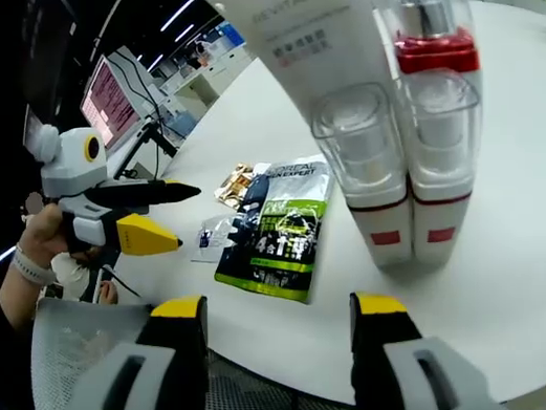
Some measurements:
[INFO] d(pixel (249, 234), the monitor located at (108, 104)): 61 cm
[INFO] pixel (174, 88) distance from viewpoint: 307 cm
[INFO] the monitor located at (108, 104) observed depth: 46 cm
